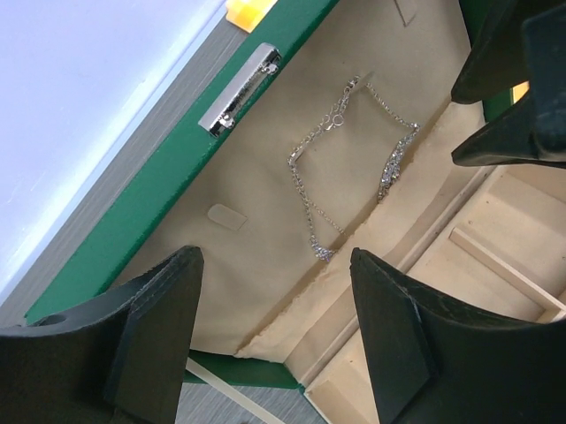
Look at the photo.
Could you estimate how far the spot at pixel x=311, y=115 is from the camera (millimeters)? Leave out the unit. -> 146
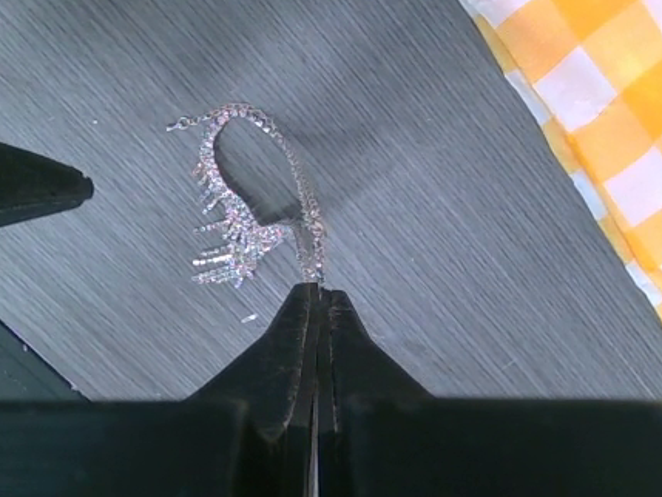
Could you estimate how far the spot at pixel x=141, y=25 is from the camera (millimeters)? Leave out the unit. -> 237
